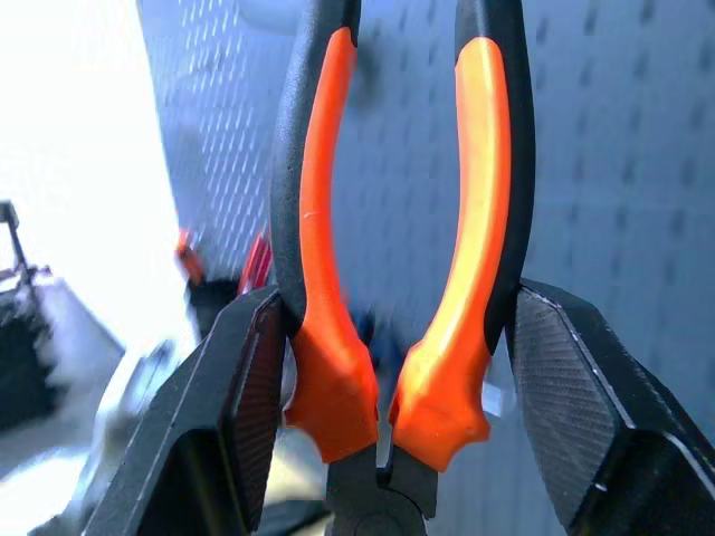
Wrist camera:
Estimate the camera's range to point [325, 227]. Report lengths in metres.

0.089 metres

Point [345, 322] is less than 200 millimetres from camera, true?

yes

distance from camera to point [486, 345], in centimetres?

8.8 centimetres

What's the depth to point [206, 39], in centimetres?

50.7 centimetres

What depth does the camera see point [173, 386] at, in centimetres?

6.6 centimetres

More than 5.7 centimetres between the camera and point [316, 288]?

yes

